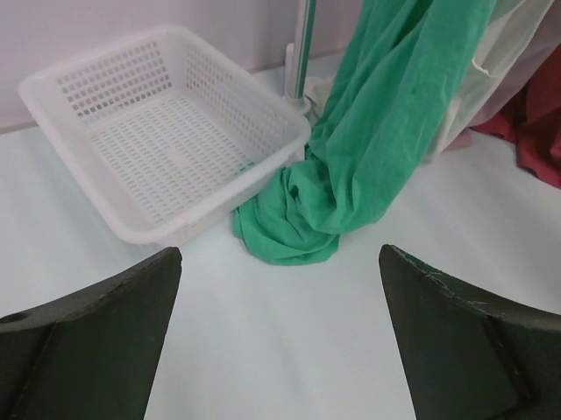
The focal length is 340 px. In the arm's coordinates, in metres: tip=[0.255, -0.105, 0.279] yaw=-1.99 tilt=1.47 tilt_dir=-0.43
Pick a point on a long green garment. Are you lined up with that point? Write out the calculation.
Long green garment: at (412, 48)
Where the gripper would land if lowered vertically: (273, 367)
Gap right in the picture ≈ 0.117 m
Gap up in the picture ≈ 0.215 m
Picture right, in the arm's axes = (cos(yaw), sin(yaw)) = (cos(-1.99), sin(-1.99)) = (-0.407, -0.913)
Picture up, in the arm's axes = (-sin(yaw), cos(yaw)) = (0.913, -0.407)
Move = gap right · picture right + gap up · picture up = 0.117 · (-0.407, -0.913) + 0.215 · (0.913, -0.407) = (0.149, -0.194) m
Goal = tip + move = (0.255, -0.105) + (0.149, -0.194) = (0.404, -0.299) m
Length of the move = √(0.149² + (-0.194)²) = 0.245 m
Lined up (within 0.02 m)? 0.245 ≥ 0.02, so no
